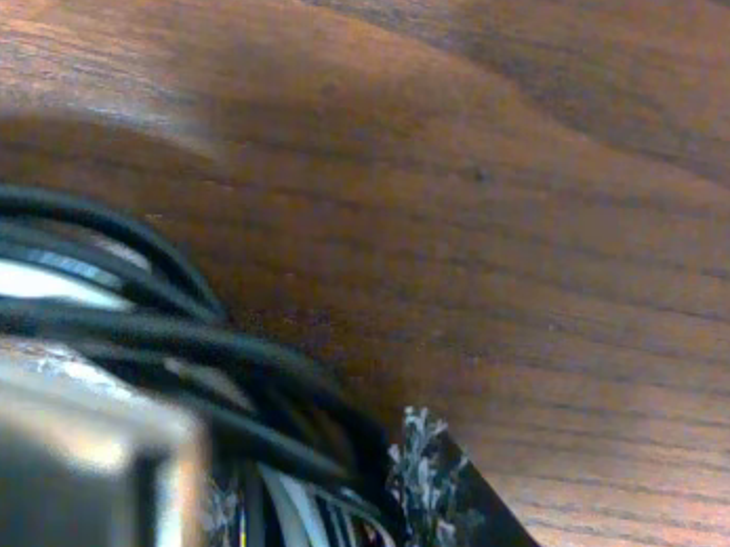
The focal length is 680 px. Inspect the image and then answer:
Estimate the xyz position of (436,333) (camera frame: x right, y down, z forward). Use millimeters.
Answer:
(10, 8, 95)

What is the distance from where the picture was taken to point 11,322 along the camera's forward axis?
88mm

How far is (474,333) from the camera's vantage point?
3.74 inches

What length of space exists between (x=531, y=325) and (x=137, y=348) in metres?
0.053

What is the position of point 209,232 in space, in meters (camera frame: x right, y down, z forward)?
(-0.021, -0.005, 0.089)

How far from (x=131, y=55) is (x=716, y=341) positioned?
87 millimetres

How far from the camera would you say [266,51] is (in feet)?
0.278

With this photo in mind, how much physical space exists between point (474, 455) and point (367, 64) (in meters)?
0.056

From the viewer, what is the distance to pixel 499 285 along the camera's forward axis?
0.094 m

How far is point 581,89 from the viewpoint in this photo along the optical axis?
0.291ft

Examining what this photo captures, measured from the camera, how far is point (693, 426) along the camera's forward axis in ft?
0.329

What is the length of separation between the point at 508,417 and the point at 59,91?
0.245 ft

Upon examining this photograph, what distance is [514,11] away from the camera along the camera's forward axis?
0.282ft

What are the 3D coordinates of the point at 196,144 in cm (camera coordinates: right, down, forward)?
(-2.2, -1.7, 8.7)

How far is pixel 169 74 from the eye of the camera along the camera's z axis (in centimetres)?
8.5

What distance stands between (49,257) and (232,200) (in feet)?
0.083

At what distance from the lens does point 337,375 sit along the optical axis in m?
0.095
